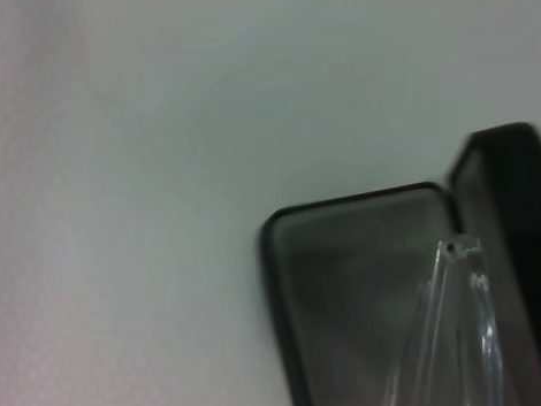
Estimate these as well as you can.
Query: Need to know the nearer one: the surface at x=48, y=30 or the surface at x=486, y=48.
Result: The surface at x=48, y=30
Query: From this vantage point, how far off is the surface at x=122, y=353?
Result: About 0.208 m
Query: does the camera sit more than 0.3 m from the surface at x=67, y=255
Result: No
